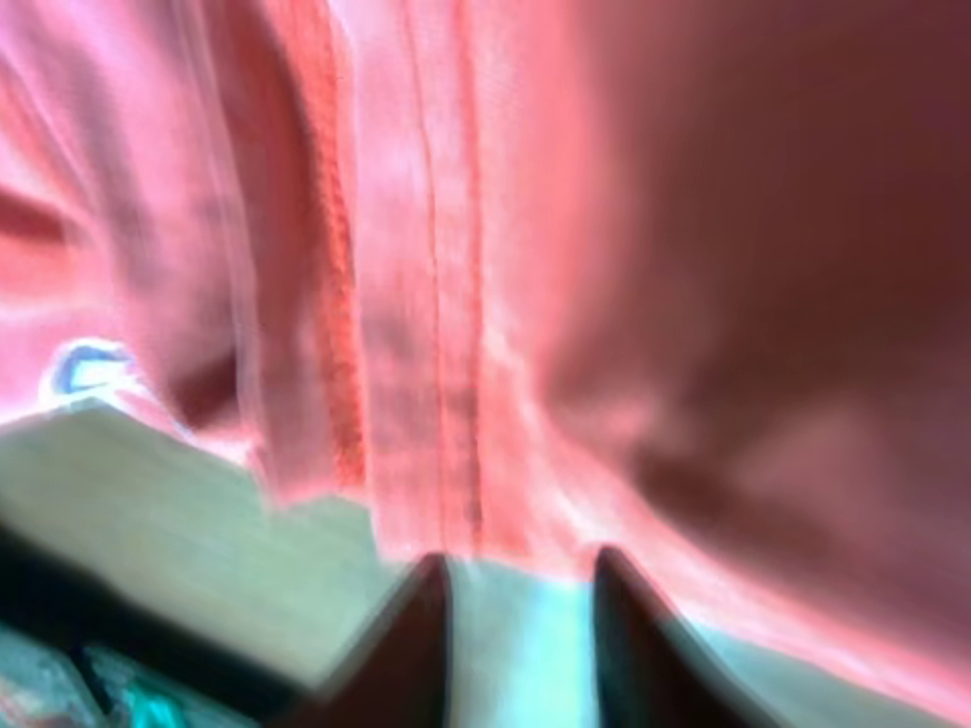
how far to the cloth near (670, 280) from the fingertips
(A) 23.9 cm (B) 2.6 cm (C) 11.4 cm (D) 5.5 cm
(D)
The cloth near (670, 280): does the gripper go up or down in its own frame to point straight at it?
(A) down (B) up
(B)
